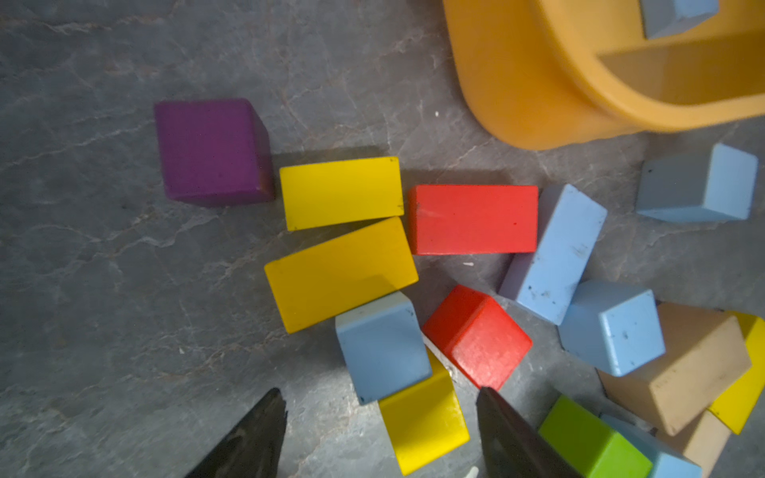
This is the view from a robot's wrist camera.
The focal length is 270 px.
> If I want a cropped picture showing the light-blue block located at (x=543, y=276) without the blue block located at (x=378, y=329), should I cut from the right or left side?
left
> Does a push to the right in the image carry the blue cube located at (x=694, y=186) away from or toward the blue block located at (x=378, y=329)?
away from
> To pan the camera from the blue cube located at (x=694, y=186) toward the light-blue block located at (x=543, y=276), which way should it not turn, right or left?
right
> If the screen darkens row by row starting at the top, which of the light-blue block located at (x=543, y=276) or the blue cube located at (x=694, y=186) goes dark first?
the blue cube
